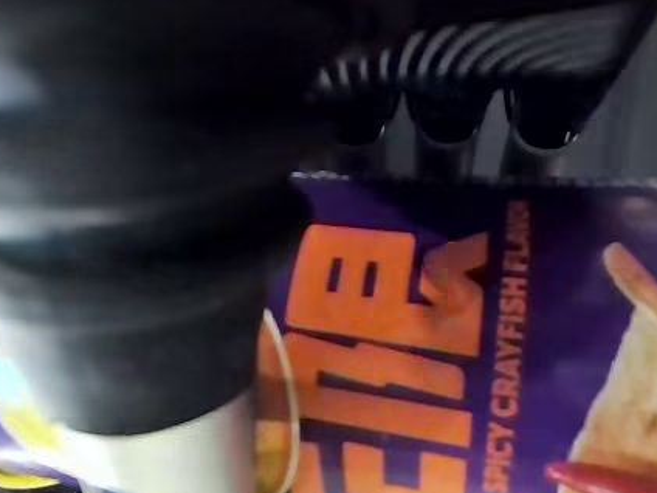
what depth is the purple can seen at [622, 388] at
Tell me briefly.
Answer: Close to 2.8 in.
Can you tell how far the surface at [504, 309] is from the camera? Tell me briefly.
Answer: Roughly 3.0 in.
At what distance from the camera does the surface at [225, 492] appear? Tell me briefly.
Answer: Somewhere near 2.6 in.
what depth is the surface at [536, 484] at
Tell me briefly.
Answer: Roughly 2.9 in from the viewpoint.
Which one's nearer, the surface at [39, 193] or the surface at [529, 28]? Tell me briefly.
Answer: The surface at [39, 193] is closest.
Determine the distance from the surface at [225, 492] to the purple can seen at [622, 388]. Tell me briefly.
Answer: I get 2.6 in.
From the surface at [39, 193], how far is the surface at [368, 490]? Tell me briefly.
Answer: Estimated: 2.7 in.
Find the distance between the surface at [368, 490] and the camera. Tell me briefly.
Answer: Roughly 3.1 in.
